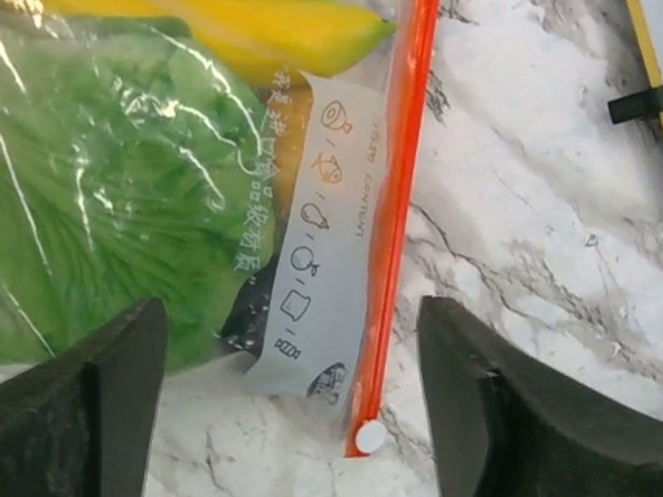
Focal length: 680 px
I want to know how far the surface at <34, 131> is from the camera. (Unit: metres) 0.219 m.
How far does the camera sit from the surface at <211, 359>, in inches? 9.5 in.
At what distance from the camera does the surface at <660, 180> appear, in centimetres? 36.8 cm.
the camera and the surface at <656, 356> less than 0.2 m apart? No.
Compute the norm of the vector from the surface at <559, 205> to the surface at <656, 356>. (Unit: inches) 3.8 in.
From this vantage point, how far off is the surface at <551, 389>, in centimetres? 9.4 cm.
